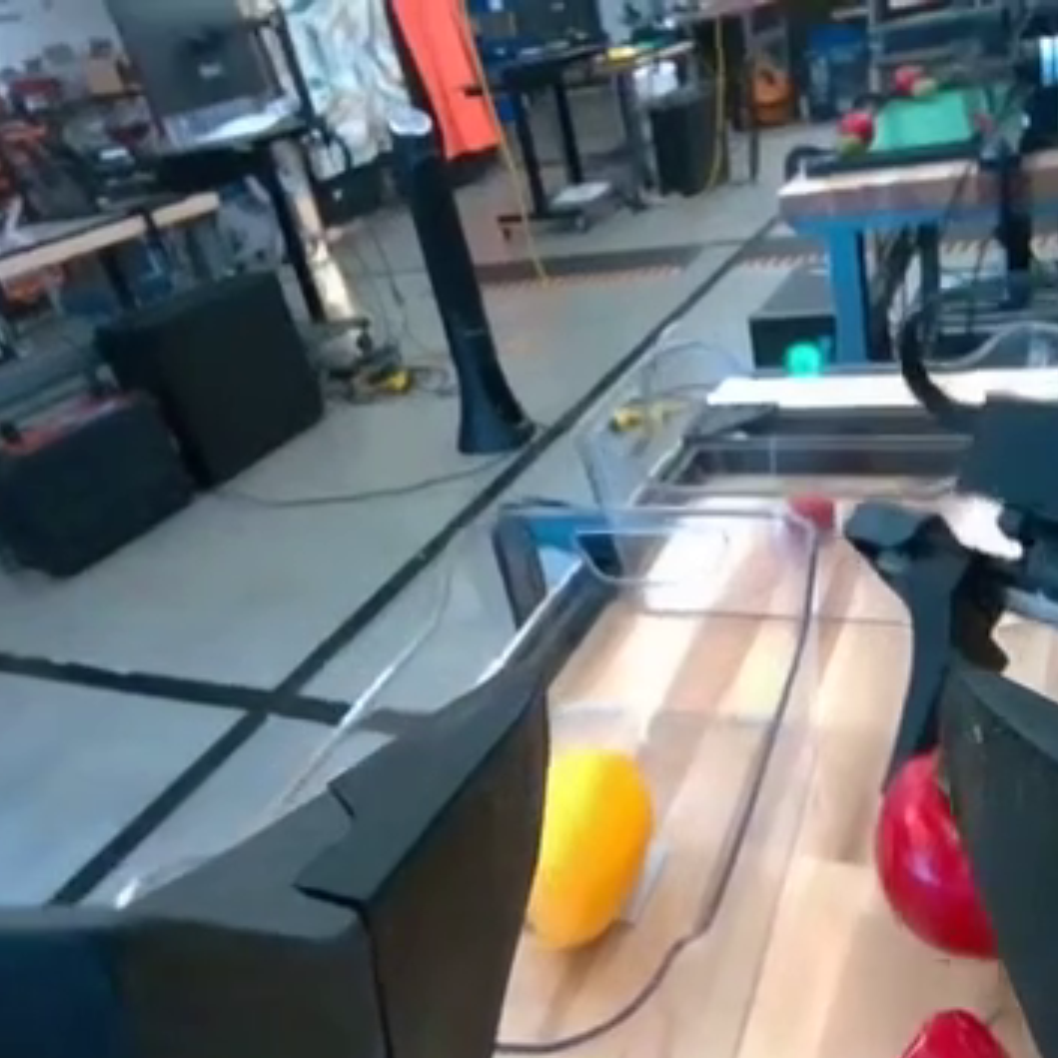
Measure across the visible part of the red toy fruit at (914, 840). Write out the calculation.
True size ~ 5.5 cm
Opposite edges: (894, 776), (950, 950)
Apparent size = sqrt((950 - 894)**2 + (950 - 776)**2) = 183 px
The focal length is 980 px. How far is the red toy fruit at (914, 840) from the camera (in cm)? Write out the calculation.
Distance = focal length * true size / apparent size = 980 * 5.5 / 183 = 29.5 cm
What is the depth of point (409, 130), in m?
2.847
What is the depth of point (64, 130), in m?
3.570
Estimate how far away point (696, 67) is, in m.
5.204
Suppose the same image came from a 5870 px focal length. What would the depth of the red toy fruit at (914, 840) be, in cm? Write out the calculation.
Distance = focal length * true size / apparent size = 5870 * 5.5 / 183 = 176.4 cm
